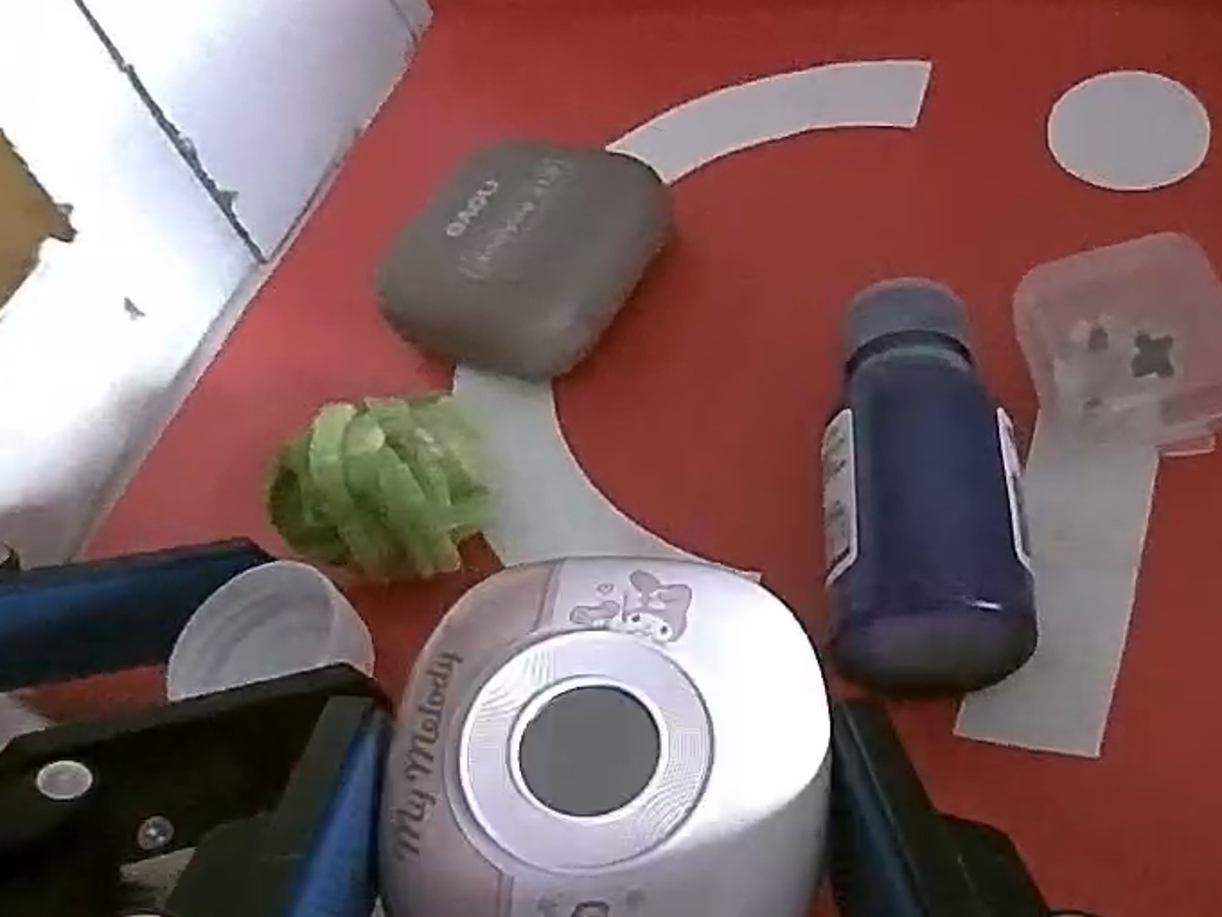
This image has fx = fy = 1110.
Input: Is less or more of the green toy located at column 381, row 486 found on the photo's left half than on its right half?
Output: more
Input: If this image had been mistakenly mirrored left-to-right, on which side of the purple bottle located at column 929, row 567 would the green toy appear, left or right?
Output: right
Input: Could the gripper sweep through the whole left half of the photo and hit the purple bottle located at column 929, row 567?
Output: no
